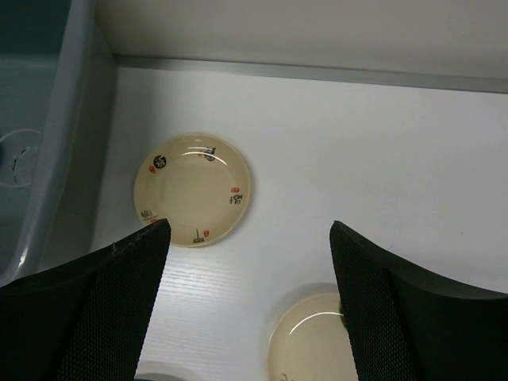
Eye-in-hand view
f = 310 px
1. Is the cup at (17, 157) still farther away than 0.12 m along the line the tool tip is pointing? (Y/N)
Y.
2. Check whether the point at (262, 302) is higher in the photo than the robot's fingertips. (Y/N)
N.
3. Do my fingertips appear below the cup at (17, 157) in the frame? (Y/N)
Y.
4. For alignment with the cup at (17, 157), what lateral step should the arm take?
0.330 m left.
